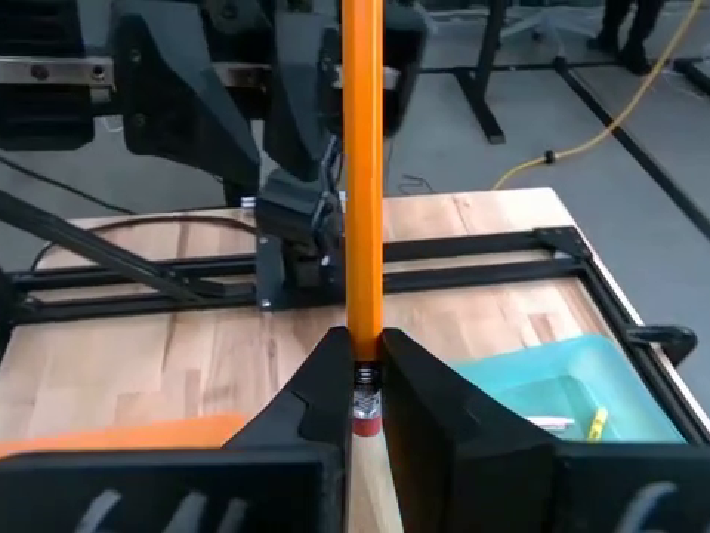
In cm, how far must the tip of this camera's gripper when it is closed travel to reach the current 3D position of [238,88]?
13.5

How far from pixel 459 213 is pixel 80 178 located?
1906mm

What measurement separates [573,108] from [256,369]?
269.1 centimetres

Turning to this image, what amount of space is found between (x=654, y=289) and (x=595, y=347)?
1.456 meters

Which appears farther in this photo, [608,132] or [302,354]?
[608,132]

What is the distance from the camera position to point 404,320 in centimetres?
59.8

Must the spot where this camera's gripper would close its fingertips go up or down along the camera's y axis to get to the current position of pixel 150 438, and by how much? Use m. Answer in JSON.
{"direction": "down", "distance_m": 0.144}

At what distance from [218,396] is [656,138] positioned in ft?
8.917

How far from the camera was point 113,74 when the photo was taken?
0.173 metres

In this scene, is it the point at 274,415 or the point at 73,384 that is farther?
the point at 73,384

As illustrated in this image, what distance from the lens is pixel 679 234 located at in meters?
2.014

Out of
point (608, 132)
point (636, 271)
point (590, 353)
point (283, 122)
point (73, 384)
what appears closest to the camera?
point (283, 122)

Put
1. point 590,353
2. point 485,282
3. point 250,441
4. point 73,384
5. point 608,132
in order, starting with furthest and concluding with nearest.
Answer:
point 608,132
point 485,282
point 590,353
point 73,384
point 250,441

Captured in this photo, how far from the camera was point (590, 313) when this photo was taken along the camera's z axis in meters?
0.622

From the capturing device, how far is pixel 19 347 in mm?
536

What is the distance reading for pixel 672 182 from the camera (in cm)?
224.1

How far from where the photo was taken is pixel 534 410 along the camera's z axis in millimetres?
529

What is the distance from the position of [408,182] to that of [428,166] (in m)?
0.166

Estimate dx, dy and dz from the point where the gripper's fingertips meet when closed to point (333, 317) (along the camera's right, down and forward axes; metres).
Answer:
(-0.031, 0.045, 0.487)

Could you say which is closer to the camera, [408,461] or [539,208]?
[408,461]

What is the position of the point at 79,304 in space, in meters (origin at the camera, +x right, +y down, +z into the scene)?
(-0.341, 0.047, 0.568)

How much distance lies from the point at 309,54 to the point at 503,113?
8.703ft

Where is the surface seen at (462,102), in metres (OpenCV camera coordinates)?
(0.586, -0.901, 2.677)

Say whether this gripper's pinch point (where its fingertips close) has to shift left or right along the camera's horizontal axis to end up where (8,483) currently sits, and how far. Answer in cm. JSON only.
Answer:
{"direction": "left", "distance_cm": 2.9}

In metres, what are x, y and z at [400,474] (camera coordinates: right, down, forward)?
(0.008, 0.036, 0.083)

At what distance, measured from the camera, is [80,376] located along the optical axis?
20.38 inches

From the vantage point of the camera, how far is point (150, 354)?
1.781 ft
